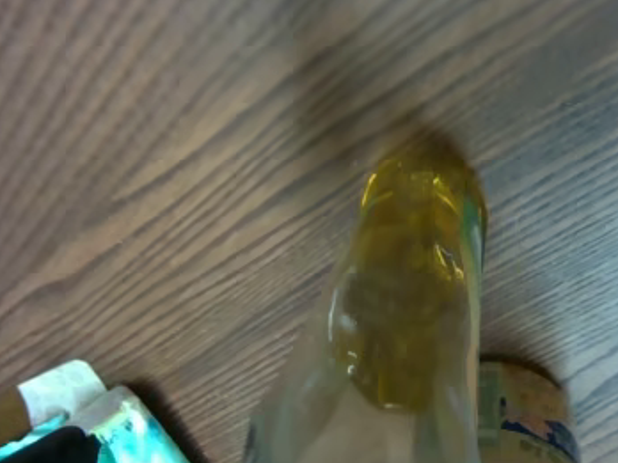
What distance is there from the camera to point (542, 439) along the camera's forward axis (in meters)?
0.18

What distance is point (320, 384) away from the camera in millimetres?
105

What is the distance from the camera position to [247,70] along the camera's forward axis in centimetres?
20.6

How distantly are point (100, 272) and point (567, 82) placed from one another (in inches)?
7.98

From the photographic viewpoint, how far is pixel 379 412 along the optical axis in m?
0.10

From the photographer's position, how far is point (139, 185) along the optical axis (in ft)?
0.78

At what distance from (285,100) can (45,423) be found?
202mm

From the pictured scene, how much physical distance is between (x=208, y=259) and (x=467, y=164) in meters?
0.11

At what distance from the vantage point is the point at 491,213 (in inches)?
7.95

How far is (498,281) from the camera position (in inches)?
8.37

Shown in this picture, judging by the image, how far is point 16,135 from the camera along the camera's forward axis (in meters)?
0.24

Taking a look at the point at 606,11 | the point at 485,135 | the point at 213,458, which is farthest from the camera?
the point at 213,458

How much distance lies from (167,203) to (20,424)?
0.509ft

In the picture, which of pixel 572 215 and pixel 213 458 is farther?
pixel 213 458

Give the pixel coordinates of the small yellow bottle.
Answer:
(411, 279)

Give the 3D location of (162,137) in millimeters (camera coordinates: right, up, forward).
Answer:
(-53, 35, 226)

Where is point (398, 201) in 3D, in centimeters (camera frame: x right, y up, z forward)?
(2.7, 0.9, 17.0)

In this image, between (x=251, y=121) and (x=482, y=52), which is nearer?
(x=482, y=52)
